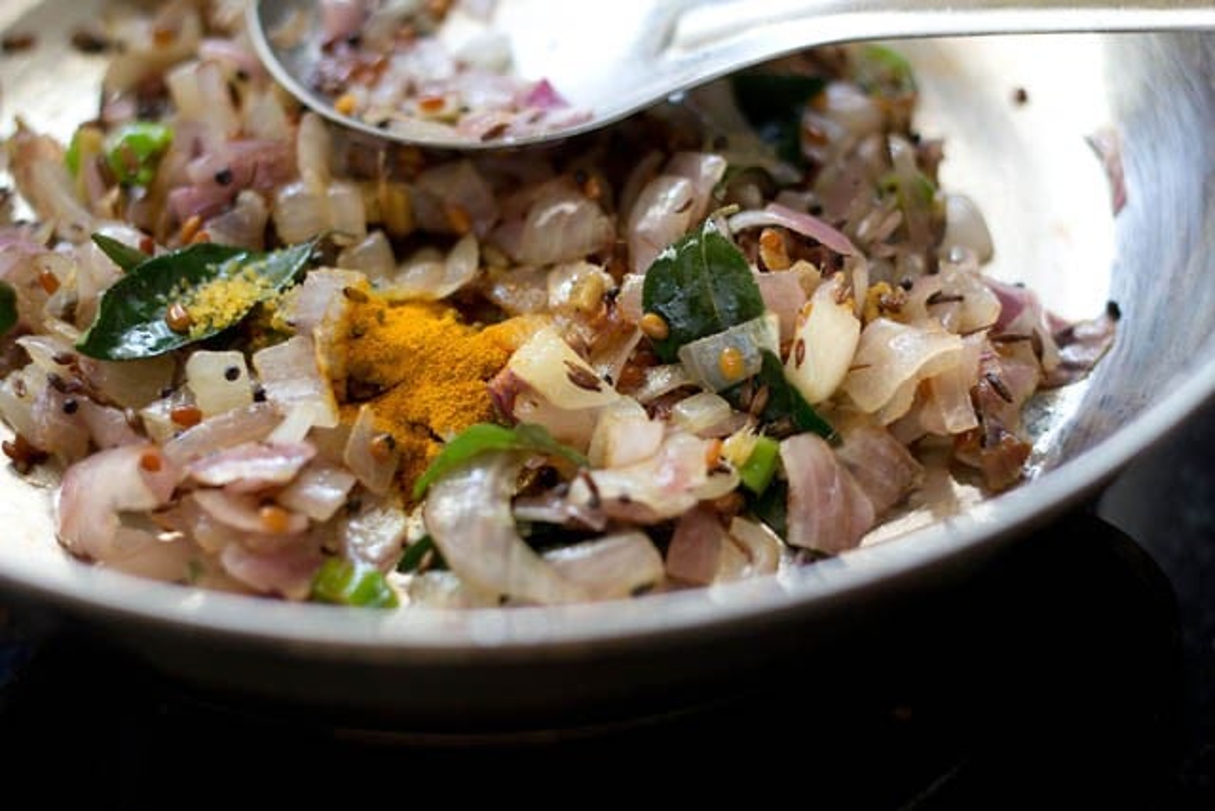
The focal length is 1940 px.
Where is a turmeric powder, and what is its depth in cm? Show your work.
Location: (422, 371)
Endpoints: (344, 371), (505, 363)
Apparent span = sqrt((505 - 344)^2 + (371 - 363)^2) = 161 px
Physical span: about 2.4 cm
Depth = focal length * physical span / apparent span = 1940 * 2.4 / 161 = 28.9 cm
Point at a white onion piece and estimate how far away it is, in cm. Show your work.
Location: (490, 532)
Endpoints: (448, 473), (540, 603)
Apparent span = sqrt((540 - 448)^2 + (603 - 473)^2) = 159 px
Physical span: about 2.1 cm
Depth = focal length * physical span / apparent span = 1940 * 2.1 / 159 = 25.6 cm
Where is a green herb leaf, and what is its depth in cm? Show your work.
Location: (183, 285)
Endpoints: (76, 344), (314, 244)
Apparent span = sqrt((314 - 76)^2 + (344 - 244)^2) = 258 px
Physical span: about 4.0 cm
Depth = focal length * physical span / apparent span = 1940 * 4.0 / 258 = 30.1 cm
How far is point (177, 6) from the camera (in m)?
0.383
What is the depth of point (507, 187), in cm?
33.2
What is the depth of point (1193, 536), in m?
0.343
